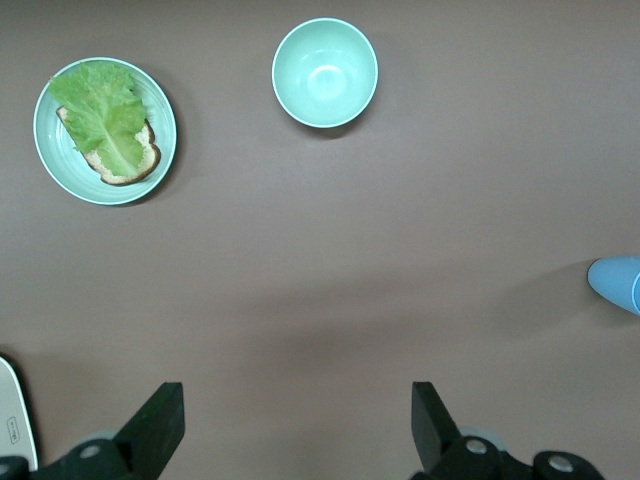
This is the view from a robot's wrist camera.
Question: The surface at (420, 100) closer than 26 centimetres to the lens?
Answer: No.

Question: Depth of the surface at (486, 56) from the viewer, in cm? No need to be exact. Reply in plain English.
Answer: Maybe 53 centimetres.

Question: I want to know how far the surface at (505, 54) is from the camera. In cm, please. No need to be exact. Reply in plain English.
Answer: 53 centimetres, roughly.

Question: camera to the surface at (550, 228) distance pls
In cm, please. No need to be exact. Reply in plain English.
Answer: Roughly 55 centimetres.

